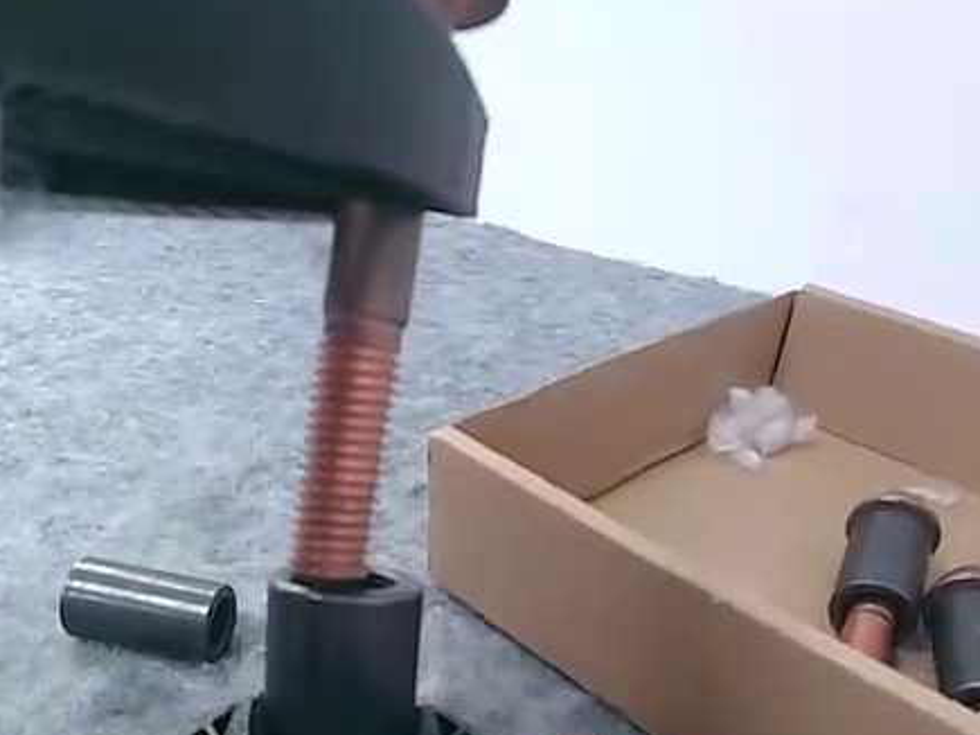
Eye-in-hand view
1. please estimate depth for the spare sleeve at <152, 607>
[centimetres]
Close to 20.6 centimetres.
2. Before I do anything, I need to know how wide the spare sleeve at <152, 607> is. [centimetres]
Probably around 1.6 centimetres.
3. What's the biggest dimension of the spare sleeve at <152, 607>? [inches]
Approximately 1.4 inches.
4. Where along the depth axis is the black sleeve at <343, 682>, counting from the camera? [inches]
The black sleeve at <343, 682> sits about 4.5 inches away.
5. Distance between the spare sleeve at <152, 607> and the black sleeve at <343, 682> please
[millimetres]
Roughly 101 millimetres in a straight line.
